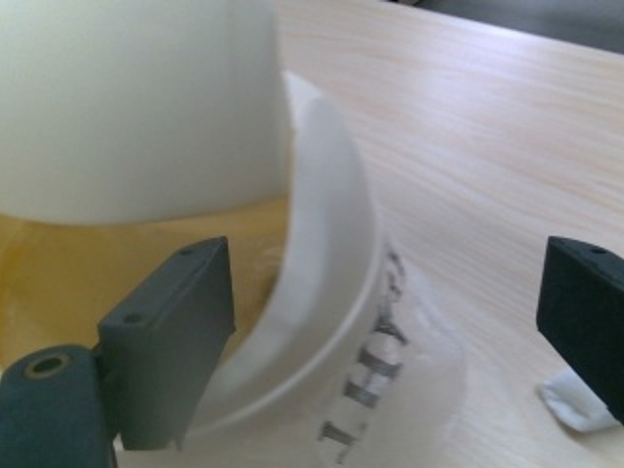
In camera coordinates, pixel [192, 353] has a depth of 7.9 cm.
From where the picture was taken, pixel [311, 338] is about 11.1 cm away.
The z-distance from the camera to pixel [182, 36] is 8.5 cm.
